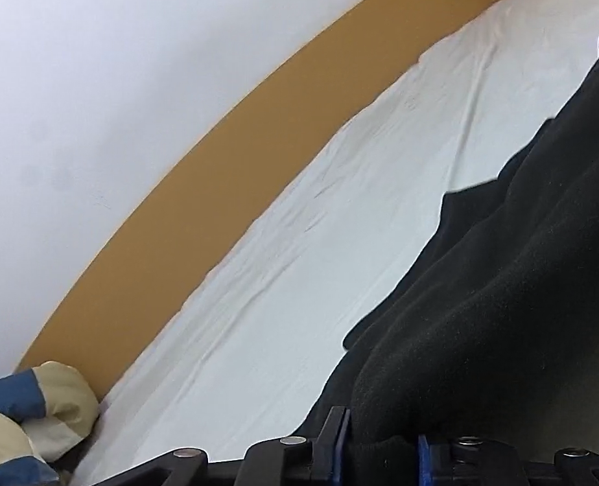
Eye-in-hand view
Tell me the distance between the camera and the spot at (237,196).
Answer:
It's 41.9 inches away.
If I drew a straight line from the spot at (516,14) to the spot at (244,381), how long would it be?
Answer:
Estimated: 35.6 inches.
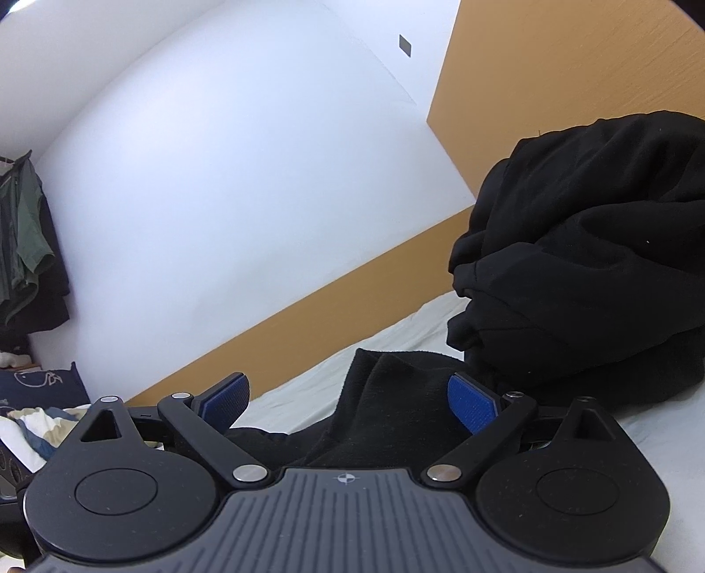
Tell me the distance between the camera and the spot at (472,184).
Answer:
It's 36.2 inches away.
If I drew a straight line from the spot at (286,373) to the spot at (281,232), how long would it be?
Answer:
Estimated: 17.4 inches.
